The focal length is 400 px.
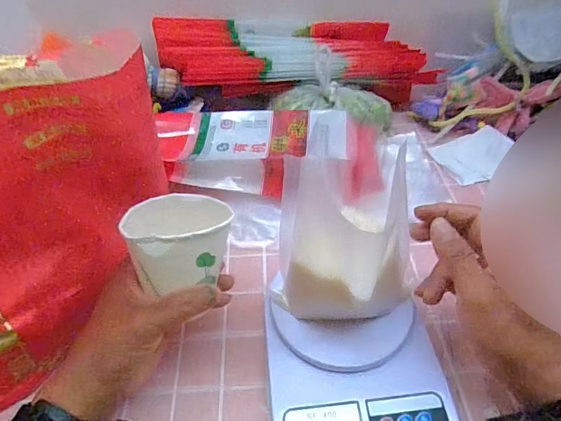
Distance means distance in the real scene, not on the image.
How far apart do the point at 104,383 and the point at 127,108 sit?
18.7 centimetres

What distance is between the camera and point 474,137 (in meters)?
0.548

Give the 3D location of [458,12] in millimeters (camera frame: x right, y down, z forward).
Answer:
(253, -280, 570)

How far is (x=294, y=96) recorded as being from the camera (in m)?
0.565

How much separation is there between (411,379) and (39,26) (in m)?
0.638

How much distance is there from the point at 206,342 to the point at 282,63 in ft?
1.257

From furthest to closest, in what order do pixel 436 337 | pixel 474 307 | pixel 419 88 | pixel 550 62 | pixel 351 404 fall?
pixel 419 88 > pixel 550 62 > pixel 436 337 > pixel 351 404 > pixel 474 307

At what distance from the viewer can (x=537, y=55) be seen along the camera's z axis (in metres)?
0.514

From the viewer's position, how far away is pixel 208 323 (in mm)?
383

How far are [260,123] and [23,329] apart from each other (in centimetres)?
34.1

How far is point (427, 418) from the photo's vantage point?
0.298 metres

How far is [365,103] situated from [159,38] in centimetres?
29.9

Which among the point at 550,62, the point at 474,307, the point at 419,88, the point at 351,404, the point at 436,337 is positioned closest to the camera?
the point at 474,307

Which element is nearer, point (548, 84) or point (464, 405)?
point (464, 405)

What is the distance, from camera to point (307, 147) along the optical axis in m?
0.497

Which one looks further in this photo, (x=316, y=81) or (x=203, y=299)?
(x=316, y=81)

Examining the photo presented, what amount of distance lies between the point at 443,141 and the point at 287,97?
0.227 metres

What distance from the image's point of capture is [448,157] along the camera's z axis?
539mm

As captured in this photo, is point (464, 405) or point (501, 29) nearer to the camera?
point (464, 405)

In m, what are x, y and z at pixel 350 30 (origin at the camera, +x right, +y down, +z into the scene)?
(0.099, -0.253, 0.565)

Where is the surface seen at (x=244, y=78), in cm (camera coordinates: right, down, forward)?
(-5.2, -18.8, 57.2)

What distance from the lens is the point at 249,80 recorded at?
1.876 feet

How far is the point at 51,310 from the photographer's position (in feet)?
1.074
